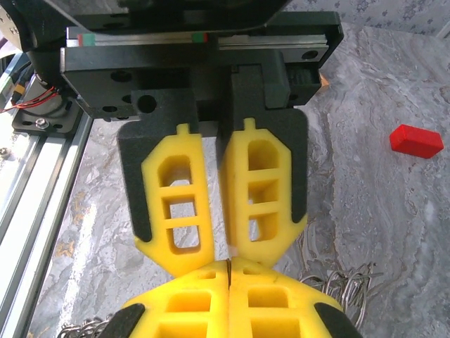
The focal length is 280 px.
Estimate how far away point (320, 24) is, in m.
0.100
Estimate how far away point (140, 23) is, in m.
0.082
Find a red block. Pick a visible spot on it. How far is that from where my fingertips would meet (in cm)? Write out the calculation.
Where the fingertips would meet: at (229, 273), depth ≈ 9.3 cm
Red block: at (410, 140), depth ≈ 38.7 cm
Ahead = object depth - fingertip depth = 38.7 - 9.3 = 29.4 cm
Right of the fingertips ≈ 26.1 cm
Down from the fingertips ≈ -7.6 cm
Distance = √(ahead² + right² + down²) = √(29.4² + 26.1² + (-7.6)²) = 40.0 cm
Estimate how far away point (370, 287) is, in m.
0.298
